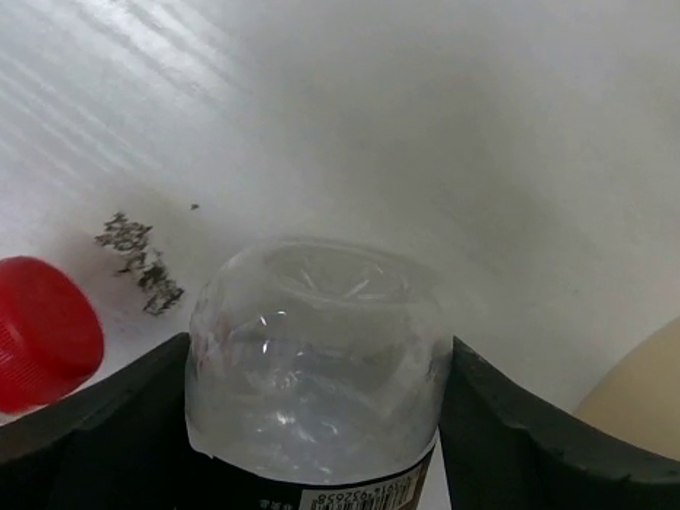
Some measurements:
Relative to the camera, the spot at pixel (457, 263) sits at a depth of 16.6 centimeters.
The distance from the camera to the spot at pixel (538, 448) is 7.6 centimeters.
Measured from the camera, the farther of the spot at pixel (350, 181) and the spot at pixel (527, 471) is the spot at pixel (350, 181).
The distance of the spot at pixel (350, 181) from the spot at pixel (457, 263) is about 4.0 centimeters.
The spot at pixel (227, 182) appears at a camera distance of 15.1 centimeters.
